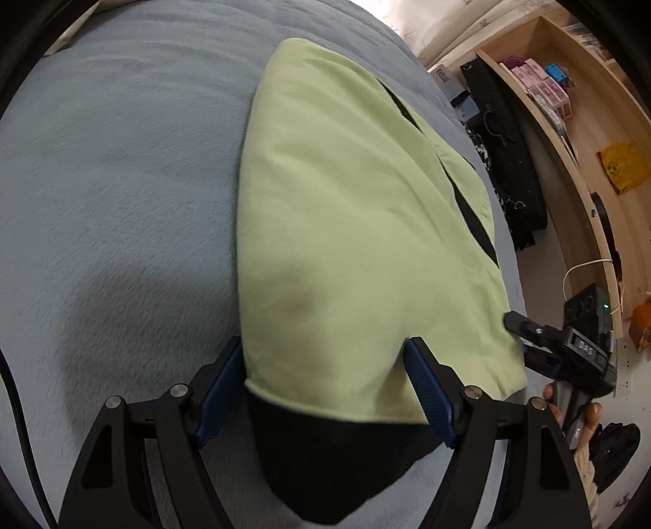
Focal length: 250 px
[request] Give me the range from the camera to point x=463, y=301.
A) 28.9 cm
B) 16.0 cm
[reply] B
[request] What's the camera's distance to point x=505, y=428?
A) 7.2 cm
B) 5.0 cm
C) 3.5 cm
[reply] B
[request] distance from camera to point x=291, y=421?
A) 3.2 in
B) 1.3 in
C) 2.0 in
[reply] A
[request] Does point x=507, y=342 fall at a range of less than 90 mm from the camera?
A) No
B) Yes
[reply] A
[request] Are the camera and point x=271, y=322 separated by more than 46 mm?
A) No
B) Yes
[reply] B
